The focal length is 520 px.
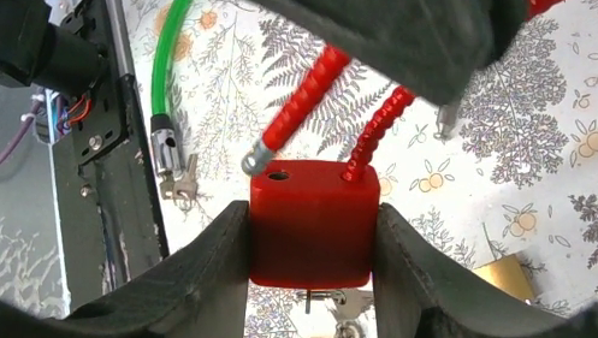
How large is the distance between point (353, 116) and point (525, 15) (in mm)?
313

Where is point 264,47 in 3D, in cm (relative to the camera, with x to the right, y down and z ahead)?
(-3.0, -10.4, 44.2)

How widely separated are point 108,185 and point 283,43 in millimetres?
221

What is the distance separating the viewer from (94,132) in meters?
0.525

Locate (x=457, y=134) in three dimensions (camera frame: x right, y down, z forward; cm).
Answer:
(10.4, -2.3, 33.6)

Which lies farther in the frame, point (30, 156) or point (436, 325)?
point (30, 156)

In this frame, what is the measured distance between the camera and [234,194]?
1.387ft

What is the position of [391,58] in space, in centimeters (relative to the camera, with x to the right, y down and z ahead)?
(1.2, -1.5, 6.7)

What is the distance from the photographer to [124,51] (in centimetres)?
54.4

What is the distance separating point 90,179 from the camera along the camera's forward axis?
519 mm

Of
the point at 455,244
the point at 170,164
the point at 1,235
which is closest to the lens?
the point at 455,244

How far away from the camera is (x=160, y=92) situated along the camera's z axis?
48.1cm

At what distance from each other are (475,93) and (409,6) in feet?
0.956

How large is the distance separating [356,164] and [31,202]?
528mm

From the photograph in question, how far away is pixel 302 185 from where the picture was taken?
0.131 m

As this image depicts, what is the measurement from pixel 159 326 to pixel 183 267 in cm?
3.2

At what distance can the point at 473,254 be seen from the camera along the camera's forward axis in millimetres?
314

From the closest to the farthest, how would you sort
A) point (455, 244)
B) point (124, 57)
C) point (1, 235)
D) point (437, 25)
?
point (437, 25)
point (455, 244)
point (124, 57)
point (1, 235)

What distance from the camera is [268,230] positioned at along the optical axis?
0.435ft

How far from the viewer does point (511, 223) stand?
30.6 cm

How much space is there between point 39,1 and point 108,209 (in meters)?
0.199

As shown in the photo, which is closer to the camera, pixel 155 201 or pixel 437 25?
pixel 437 25

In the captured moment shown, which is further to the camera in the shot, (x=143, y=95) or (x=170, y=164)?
(x=143, y=95)
